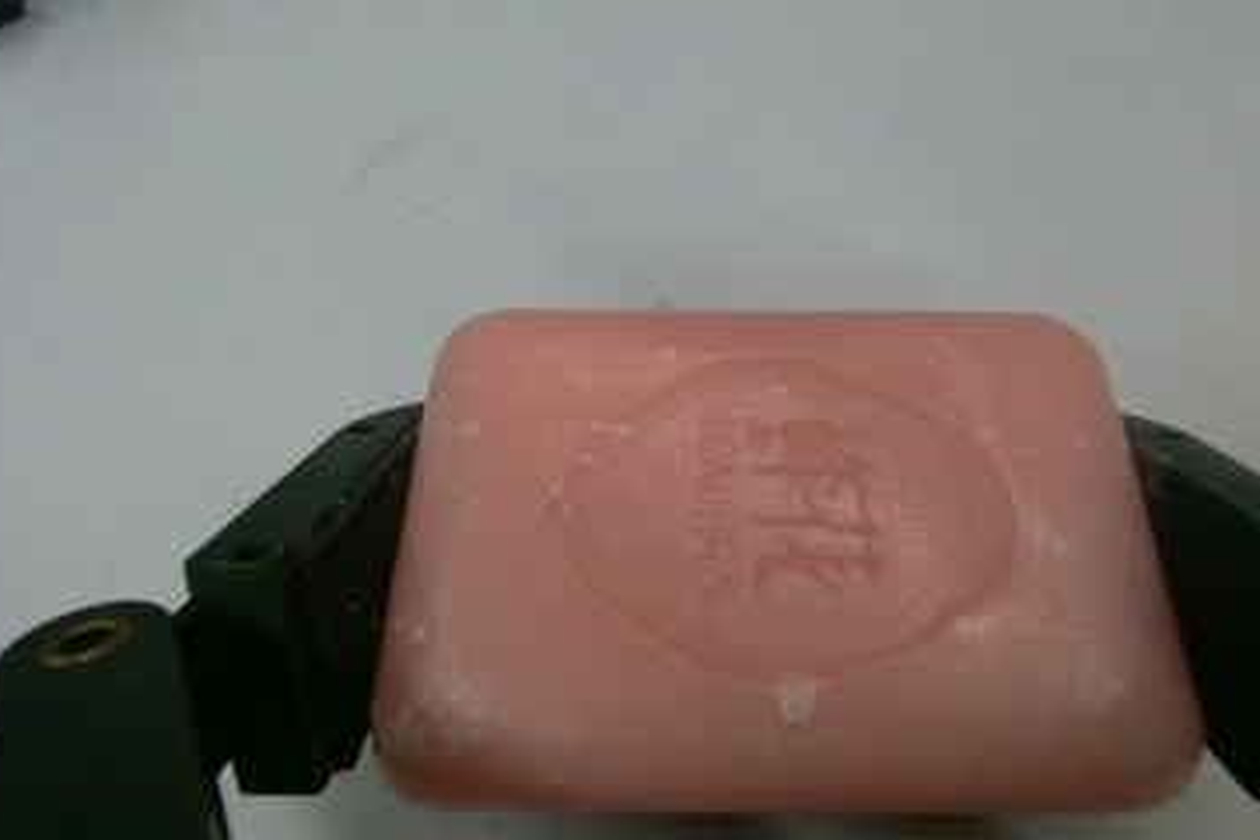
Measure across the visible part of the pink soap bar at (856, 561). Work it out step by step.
Physical size ≈ 7.3 cm
Opposite edges: (397, 561), (1153, 561)
Size in pixels = 1153 - 397 = 756 px
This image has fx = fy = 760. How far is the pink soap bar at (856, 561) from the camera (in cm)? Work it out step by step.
Depth = focal length · physical size / size in pixels = 760 · 7.3 / 756 = 7.3 cm
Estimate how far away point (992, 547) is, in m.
0.071
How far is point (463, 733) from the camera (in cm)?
6.5
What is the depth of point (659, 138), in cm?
15.5
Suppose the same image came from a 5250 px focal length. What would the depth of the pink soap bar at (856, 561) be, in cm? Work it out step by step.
Depth = focal length · physical size / size in pixels = 5250 · 7.3 / 756 = 50.7 cm
